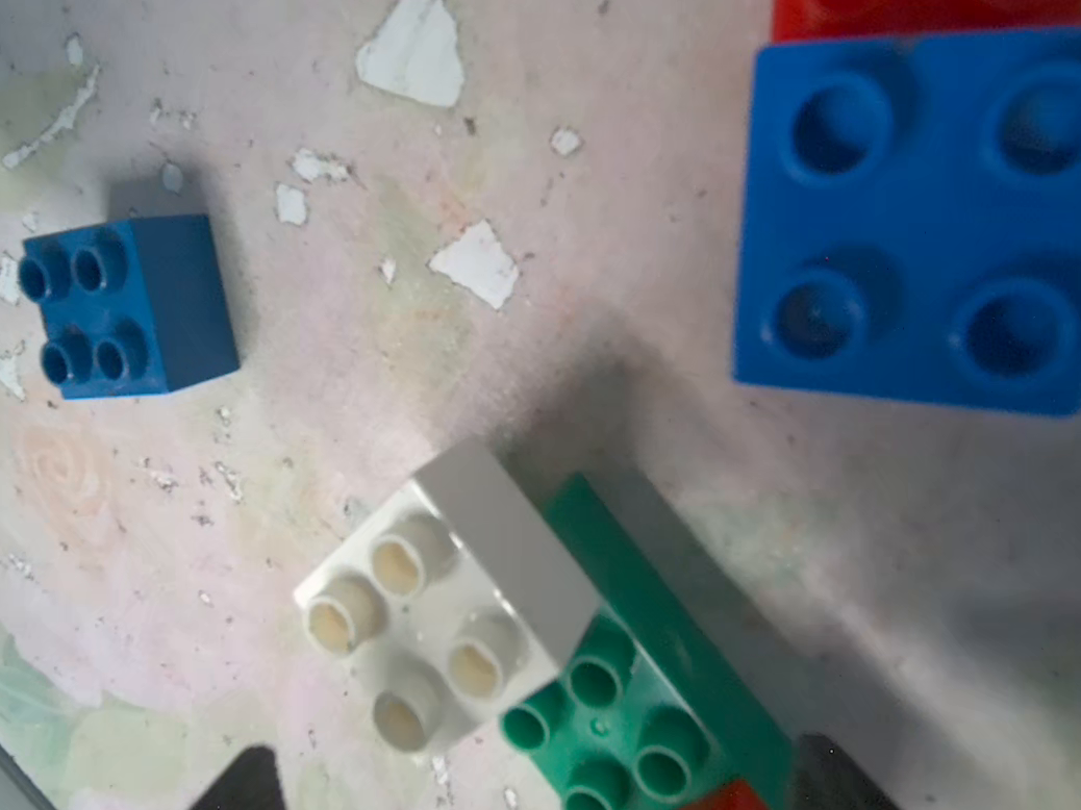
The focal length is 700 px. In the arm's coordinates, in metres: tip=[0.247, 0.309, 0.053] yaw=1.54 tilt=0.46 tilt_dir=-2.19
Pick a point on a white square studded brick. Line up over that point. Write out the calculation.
White square studded brick: pixel (449, 601)
Going straight down, the gripper lands at: (567, 681)
Error right in the image ≈ -0.015 m
Error up in the image ≈ 0.017 m
Image right, in the arm's axes = (cos(yaw), sin(yaw)) = (cos(1.54), sin(1.54)) = (0.031, 1.000)
Image up, in the arm's axes = (-sin(yaw), cos(yaw)) = (-1.000, 0.031)
Move = error right · image right + error up · image up = -0.015 · (0.031, 1.000) + 0.017 · (-1.000, 0.031) = (-0.017, -0.014) m
New position = tip + move = (0.247, 0.309) + (-0.017, -0.014) = (0.230, 0.295) m
Length of the move = √((-0.017)² + (-0.014)²) = 0.022 m
Lined up to begin with (within 0.02 m)? 0.022 ≥ 0.02, so no
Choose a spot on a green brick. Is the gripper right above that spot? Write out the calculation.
Green brick: pixel (650, 723)
Going straight down, the gripper lands at: (567, 681)
Error right in the image ≈ 0.013 m
Error up in the image ≈ -0.006 m
Image right, in the arm's axes = (cos(yaw), sin(yaw)) = (cos(1.54), sin(1.54)) = (0.031, 1.000)
Image up, in the arm's axes = (-sin(yaw), cos(yaw)) = (-1.000, 0.031)
Move = error right · image right + error up · image up = 0.013 · (0.031, 1.000) + (-0.006) · (-1.000, 0.031) = (0.006, 0.013) m
New position = tip + move = (0.247, 0.309) + (0.006, 0.013) = (0.253, 0.322) m
Length of the move = √(0.006² + 0.013²) = 0.014 m
Lined up (within 0.02 m)? 0.014 < 0.02, so yes
